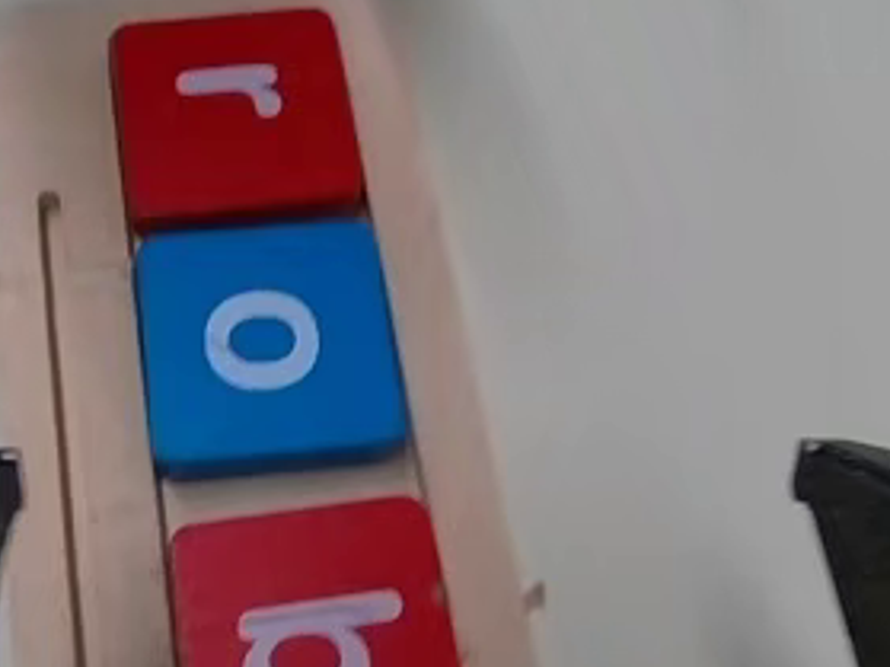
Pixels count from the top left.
The blue tile near (263, 320) measures 2.8 cm across.
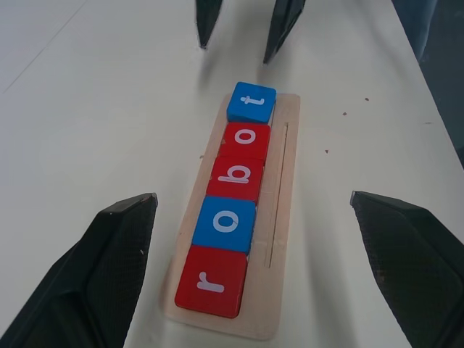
The red tile near (210, 288) measures 2.8 cm across.
